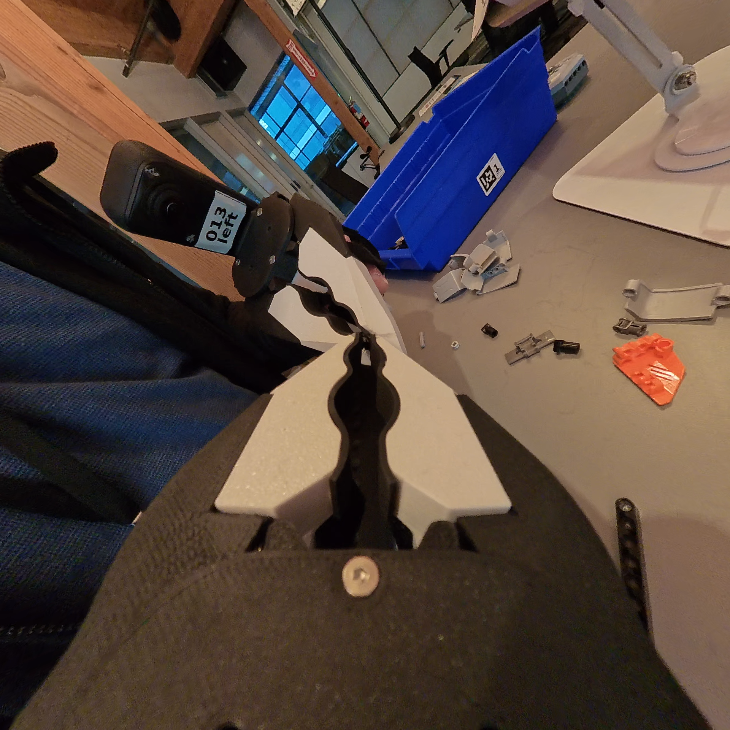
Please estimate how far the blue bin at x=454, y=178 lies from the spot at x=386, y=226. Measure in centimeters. 20.0
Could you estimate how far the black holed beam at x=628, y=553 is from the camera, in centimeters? 14.4
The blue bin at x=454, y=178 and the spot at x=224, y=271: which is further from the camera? spot at x=224, y=271
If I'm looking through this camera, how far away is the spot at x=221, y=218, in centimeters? 20.8
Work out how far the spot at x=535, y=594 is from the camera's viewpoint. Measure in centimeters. 4.7
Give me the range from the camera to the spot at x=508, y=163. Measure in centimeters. 40.3
